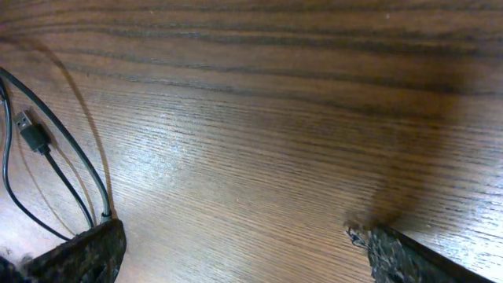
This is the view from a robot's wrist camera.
the plug distance along gripper axis ... 10.7 cm
required lateral move for the plug ... Left
